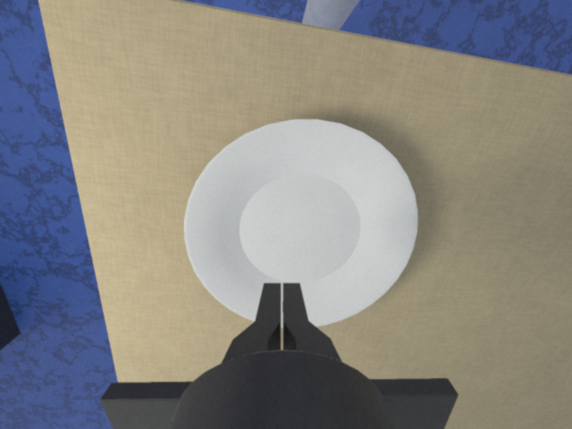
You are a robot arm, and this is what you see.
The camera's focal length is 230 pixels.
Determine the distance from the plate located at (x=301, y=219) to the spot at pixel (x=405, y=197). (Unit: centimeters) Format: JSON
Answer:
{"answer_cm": 9.1}
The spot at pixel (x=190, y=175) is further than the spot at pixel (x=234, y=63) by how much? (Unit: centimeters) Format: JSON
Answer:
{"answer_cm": 3.1}
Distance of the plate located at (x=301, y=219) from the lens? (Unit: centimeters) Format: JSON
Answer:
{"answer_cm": 21.7}
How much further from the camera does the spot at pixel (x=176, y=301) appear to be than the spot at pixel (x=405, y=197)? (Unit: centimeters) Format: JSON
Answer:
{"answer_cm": 6.1}
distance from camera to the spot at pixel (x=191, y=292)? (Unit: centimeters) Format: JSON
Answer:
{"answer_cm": 25.0}
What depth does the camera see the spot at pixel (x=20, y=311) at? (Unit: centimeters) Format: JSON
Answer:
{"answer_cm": 137.2}
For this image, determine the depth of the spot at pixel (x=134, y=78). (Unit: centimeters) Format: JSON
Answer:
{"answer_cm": 17.2}
